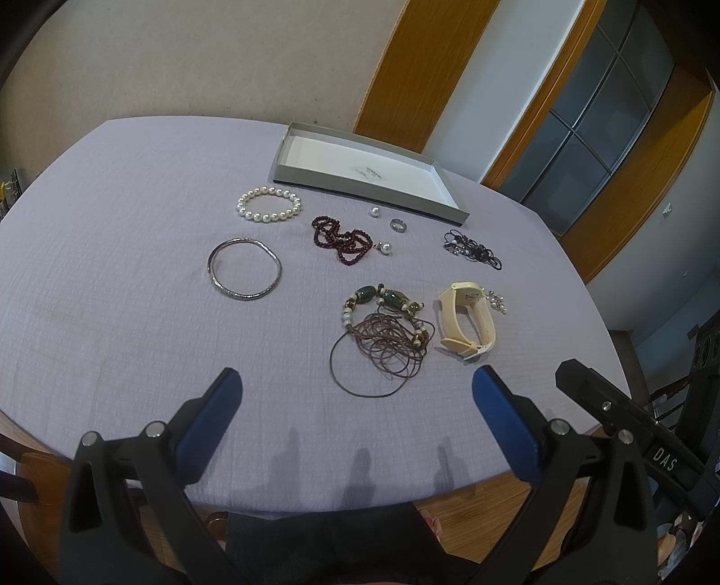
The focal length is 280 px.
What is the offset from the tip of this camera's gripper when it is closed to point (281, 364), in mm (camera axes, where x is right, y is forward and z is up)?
(-58, 65, -18)

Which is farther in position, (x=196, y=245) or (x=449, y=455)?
(x=196, y=245)

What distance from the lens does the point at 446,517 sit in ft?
2.324

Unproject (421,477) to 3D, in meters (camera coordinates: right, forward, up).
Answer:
(0.047, 0.172, -0.139)

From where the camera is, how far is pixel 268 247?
0.261 metres

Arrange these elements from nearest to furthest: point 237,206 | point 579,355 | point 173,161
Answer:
point 237,206 → point 173,161 → point 579,355

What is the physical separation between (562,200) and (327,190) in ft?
4.351

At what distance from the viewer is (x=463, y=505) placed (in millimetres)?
750

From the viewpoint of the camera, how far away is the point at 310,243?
0.933ft

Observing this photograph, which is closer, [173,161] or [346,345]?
[346,345]

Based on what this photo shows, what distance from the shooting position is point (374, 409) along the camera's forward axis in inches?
7.76

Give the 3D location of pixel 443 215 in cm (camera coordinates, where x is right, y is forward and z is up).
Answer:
(12.9, 40.1, 12.1)

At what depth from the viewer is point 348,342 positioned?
0.227 meters

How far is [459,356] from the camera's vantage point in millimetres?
256

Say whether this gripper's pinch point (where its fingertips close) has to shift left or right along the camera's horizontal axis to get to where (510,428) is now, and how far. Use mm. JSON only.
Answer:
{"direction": "right", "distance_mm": 50}

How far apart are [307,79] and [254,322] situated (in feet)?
1.658

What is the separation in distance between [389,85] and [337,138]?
16.7 cm

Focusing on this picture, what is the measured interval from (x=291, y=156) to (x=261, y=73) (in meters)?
0.244

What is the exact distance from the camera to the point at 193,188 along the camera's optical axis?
0.921 feet

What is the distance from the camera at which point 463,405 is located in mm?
223

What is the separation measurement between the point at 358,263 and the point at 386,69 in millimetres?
431

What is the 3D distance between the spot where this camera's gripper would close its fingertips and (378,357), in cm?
9.9

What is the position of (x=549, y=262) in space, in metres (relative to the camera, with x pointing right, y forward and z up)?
(0.413, 0.494, 0.068)

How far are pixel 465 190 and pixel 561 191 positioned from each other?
36.69 inches

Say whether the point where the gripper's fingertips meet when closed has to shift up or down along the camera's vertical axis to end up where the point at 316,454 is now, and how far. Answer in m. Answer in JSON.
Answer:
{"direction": "down", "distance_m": 0.074}

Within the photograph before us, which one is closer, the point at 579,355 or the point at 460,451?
the point at 460,451

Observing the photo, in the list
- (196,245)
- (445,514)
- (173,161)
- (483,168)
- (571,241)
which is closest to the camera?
(196,245)
